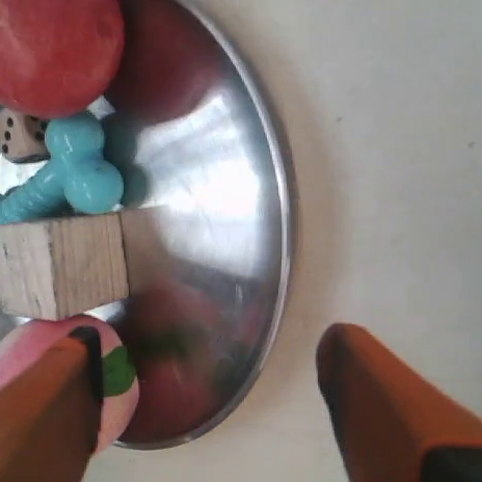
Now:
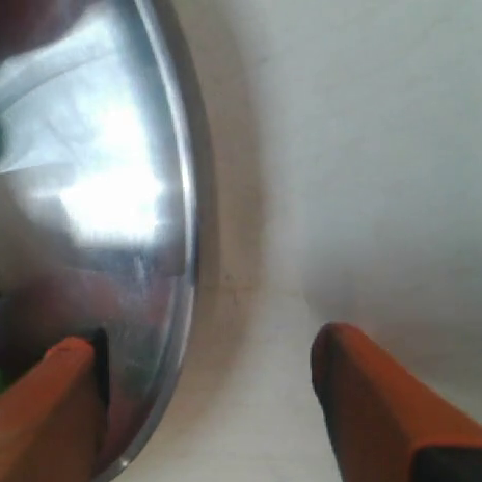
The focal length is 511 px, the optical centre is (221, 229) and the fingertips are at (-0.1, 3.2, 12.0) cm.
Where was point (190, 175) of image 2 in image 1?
[288, 231]
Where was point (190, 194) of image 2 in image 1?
[287, 245]
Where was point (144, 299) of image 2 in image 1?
[240, 315]
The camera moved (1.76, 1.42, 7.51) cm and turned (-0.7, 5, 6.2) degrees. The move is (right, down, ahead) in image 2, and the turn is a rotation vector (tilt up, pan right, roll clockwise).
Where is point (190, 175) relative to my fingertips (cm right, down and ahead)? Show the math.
Same point in image 1: (288, 231)
Lens distortion: small
Without the rotation = (288, 231) rotated by (0.7, -5, -6.2) degrees = (243, 220)
Shift in x = 243 − 190 = 53 px
Pixels from centre = 243 − 221 = 22 px
Depth = (focal length × move right − pixels from centre × move ahead) / shift = (511 × 1.76 − 22 × 7.51) / 53 = (899.36 − 165.22) / 53 = 734.14 / 53 = 13.9 cm
Right of the camera = (x − centre x) × depth / focal length = (190 − 221) × 13.9 / 511 = -0.8 cm
Down from the camera = (y − centre y) × depth / focal length = (175 − 229) × 13.9 / 511 = -1.5 cm
Offset = (right, down, depth) − fingertips = (-0.8, -1.5, 13.9) − (-0.1, 3.2, 12.0) = (-0.7, -4.7, 1.9) cm
Between the fingers? no
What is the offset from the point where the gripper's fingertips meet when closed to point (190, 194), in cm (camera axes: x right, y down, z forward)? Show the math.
Same point in image 1: (287, 245)
Lens distortion: small
Without the rotation = (287, 245) rotated by (0.7, -5, -6.2) degrees = (243, 234)
Shift in x = 243 − 190 = 53 px
Pixels from centre = 243 − 221 = 22 px
Depth = (focal length × move right − pixels from centre × move ahead) / shift = (511 × 1.76 − 22 × 7.51) / 53 = (899.36 − 165.22) / 53 = 734.14 / 53 = 13.9 cm
Right of the camera = (x − centre x) × depth / focal length = (190 − 221) × 13.9 / 511 = -0.8 cm
Down from the camera = (y − centre y) × depth / focal length = (194 − 229) × 13.9 / 511 = -1.0 cm
Offset = (right, down, depth) − fingertips = (-0.8, -1.0, 13.9) − (-0.1, 3.2, 12.0) = (-0.7, -4.2, 1.9) cm
Between the fingers? no
